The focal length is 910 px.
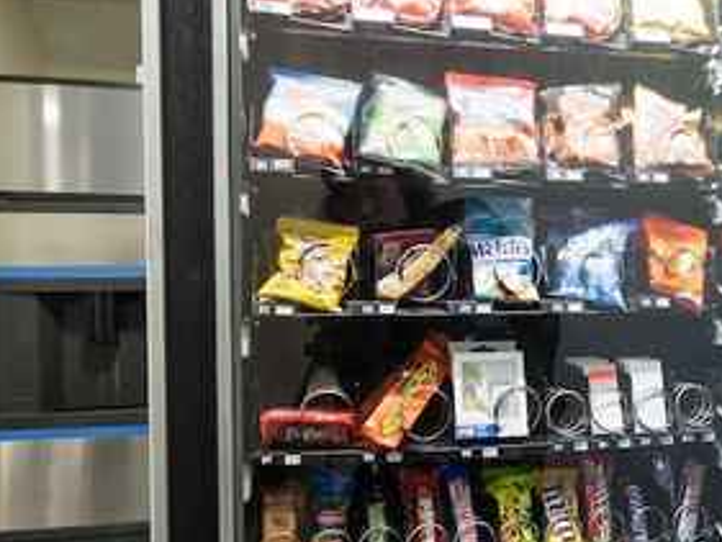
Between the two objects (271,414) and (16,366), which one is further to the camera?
(16,366)

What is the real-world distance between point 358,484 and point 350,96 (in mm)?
732

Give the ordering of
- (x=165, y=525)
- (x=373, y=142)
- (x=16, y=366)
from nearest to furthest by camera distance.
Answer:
1. (x=165, y=525)
2. (x=373, y=142)
3. (x=16, y=366)

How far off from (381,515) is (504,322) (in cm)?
44

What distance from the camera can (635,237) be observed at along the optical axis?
1.75 m

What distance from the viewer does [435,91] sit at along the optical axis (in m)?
1.79

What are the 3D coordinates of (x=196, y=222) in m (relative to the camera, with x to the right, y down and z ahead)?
(-0.22, -0.07, 1.36)

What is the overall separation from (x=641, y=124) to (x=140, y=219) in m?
2.69

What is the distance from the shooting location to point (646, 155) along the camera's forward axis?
1.67 m

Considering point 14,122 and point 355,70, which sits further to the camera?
point 14,122

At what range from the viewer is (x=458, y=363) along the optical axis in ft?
5.51

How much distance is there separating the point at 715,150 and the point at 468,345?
2.02 feet

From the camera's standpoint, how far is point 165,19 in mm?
1345

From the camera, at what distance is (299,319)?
1.79 meters

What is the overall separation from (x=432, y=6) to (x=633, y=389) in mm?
803

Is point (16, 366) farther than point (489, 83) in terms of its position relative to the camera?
Yes

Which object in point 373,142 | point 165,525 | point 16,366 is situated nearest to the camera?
point 165,525

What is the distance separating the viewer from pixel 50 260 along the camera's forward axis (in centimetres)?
373

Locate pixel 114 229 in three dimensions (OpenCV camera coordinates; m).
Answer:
(-0.93, -0.16, 3.80)

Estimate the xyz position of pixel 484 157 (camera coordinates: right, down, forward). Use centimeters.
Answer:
(23, -21, 164)

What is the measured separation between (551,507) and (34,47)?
12.1 feet

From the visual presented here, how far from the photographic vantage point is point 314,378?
1757 millimetres

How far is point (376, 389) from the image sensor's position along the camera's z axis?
1.77m
